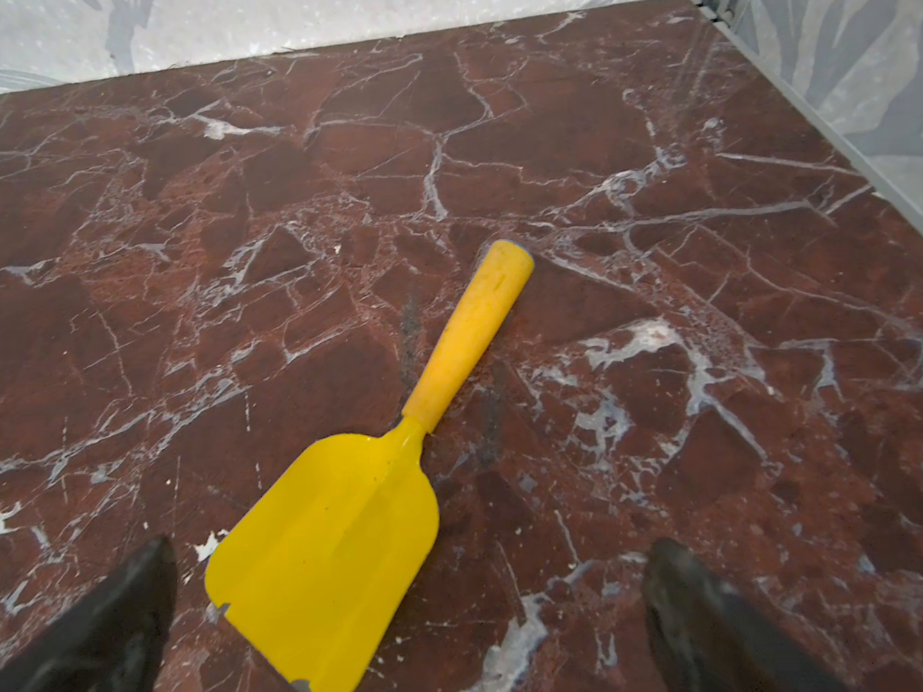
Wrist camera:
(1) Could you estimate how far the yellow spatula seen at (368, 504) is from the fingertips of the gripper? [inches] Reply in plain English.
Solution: 4.7 inches.
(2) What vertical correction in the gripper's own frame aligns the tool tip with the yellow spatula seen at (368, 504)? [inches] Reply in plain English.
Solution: Shift 3.3 inches down.
